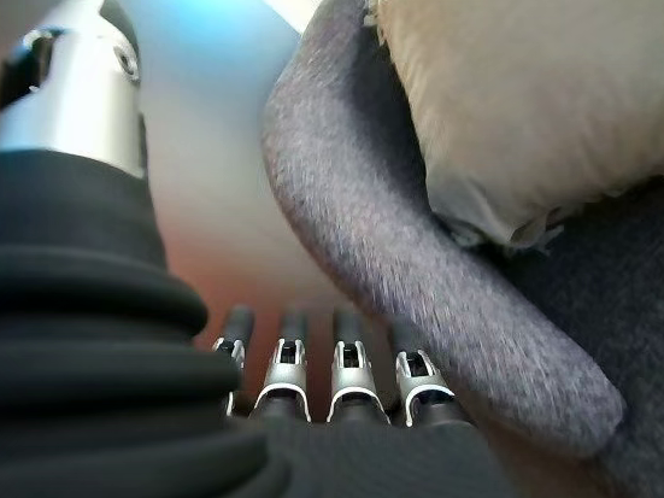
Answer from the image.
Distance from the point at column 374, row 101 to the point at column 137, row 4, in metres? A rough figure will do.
They're about 0.46 metres apart.
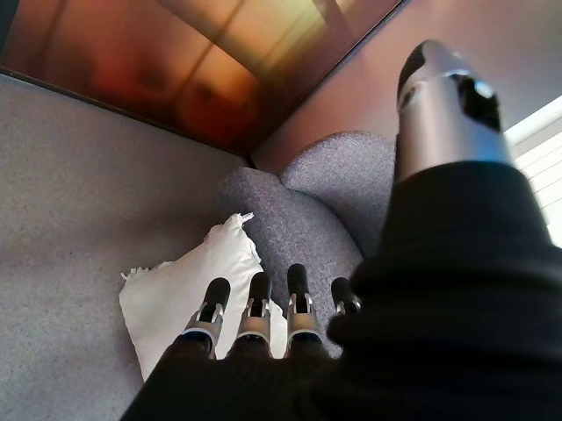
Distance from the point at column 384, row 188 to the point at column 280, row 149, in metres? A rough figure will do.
They're about 0.69 metres apart.
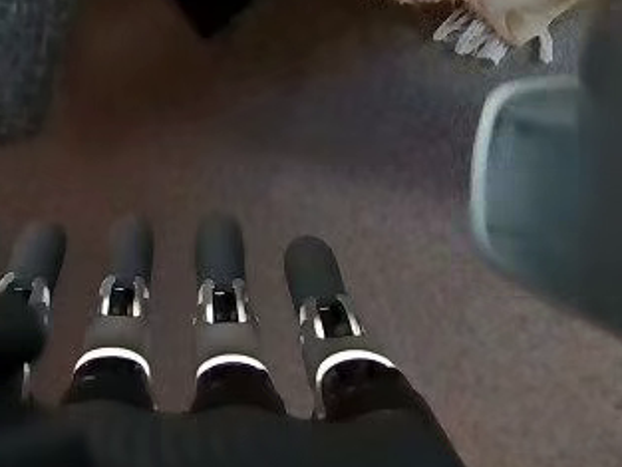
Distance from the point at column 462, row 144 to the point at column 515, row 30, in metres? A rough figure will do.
They're about 0.09 metres apart.
